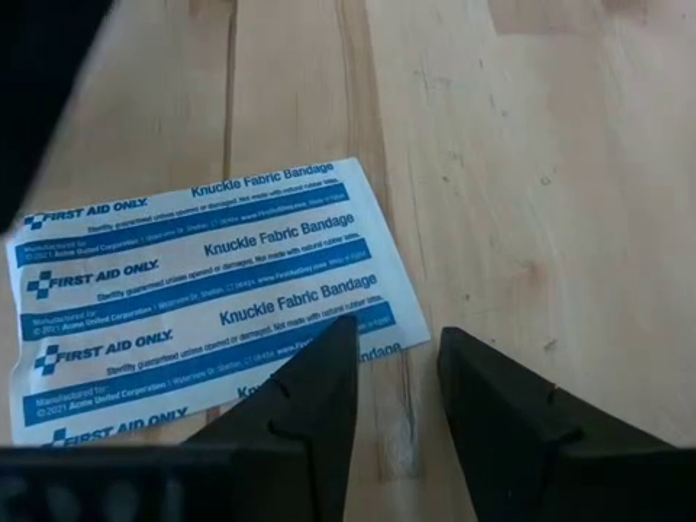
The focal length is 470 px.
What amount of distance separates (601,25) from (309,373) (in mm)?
154

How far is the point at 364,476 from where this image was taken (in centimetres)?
9.6

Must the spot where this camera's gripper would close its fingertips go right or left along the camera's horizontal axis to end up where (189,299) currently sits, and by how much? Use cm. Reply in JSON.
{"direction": "left", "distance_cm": 4.7}

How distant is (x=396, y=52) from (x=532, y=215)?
0.218 feet

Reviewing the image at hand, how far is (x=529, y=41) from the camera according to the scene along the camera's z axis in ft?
0.491

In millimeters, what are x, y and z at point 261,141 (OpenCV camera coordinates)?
(-23, -32, 127)

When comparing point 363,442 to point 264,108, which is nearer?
point 363,442

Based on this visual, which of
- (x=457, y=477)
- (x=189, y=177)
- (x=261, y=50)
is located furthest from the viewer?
(x=261, y=50)

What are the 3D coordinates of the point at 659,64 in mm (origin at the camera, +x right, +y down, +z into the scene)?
(100, -63, 149)

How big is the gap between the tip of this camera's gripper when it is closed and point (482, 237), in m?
0.035

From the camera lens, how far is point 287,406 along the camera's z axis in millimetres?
68

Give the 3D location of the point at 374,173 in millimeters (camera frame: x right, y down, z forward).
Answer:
(7, -23, 124)

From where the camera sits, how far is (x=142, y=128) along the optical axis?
0.125 metres

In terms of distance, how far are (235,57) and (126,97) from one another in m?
0.033

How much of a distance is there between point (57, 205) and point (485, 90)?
0.394 feet

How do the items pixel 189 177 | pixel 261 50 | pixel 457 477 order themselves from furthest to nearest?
pixel 261 50 → pixel 189 177 → pixel 457 477

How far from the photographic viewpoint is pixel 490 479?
0.254ft

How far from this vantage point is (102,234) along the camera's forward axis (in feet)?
0.365

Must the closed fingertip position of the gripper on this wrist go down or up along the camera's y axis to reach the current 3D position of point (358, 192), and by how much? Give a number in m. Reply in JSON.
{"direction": "up", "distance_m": 0.038}

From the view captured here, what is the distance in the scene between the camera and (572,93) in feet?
0.464

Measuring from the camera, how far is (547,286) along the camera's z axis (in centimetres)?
11.2

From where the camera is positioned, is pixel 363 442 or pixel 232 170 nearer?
pixel 363 442

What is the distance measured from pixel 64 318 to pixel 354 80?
3.88 inches

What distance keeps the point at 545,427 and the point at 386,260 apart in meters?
0.058

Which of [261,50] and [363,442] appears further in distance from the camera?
[261,50]

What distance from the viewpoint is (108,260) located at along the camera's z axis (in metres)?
0.109

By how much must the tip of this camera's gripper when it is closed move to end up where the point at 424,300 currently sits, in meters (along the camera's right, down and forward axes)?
(0.006, -0.011, 0.001)
